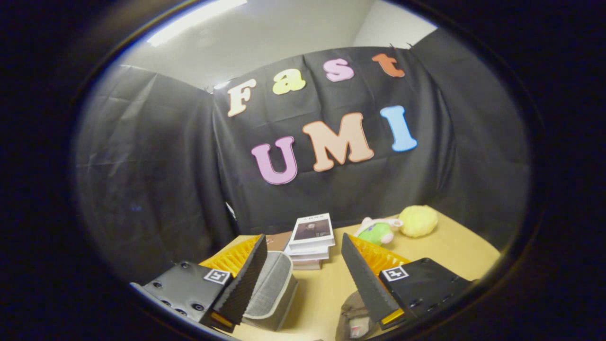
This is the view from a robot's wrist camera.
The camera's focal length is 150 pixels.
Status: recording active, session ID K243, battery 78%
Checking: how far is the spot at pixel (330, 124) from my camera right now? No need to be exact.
897 mm.
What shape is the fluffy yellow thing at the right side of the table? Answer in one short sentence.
It is roughly round, like a ball.
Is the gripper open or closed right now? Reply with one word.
Open
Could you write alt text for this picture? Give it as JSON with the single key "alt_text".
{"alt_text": "Fisheye view past two black and orange gripper fingers toward a table with a grey bin, a stack of books or boxes and plush-looking items, in front of a black curtain with colourful letters reading Fast UMI."}
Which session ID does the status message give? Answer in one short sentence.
The session ID is K243.
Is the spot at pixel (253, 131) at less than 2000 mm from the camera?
Yes.
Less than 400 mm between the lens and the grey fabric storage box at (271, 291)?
Yes.
